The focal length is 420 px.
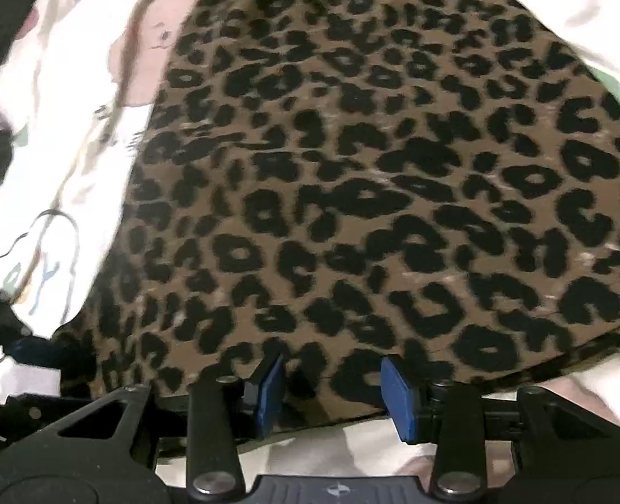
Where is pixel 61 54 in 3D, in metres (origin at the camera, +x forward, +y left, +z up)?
(0.414, 0.319, 0.249)

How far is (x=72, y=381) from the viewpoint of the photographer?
21.9 centimetres

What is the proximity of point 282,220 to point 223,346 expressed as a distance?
66 millimetres

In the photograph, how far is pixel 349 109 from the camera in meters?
0.217

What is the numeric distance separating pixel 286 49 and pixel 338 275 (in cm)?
15.8

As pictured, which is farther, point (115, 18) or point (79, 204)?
point (115, 18)

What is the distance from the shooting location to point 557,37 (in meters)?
0.190

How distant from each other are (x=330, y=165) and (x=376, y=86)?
62 mm

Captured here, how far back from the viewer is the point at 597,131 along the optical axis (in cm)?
17.0

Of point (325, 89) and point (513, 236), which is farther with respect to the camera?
point (325, 89)

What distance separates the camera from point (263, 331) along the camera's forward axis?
0.607 feet

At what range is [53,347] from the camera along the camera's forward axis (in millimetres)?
207

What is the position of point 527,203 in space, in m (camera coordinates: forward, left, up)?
(0.178, -0.103, 0.024)

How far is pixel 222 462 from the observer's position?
2.42 inches

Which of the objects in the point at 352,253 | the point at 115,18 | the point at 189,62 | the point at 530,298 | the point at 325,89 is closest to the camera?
the point at 530,298

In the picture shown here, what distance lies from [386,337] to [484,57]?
17.3 centimetres

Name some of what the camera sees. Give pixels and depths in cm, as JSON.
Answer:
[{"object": "skirt", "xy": [400, 163], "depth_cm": 20.4}]

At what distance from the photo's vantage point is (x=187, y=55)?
26.8 centimetres
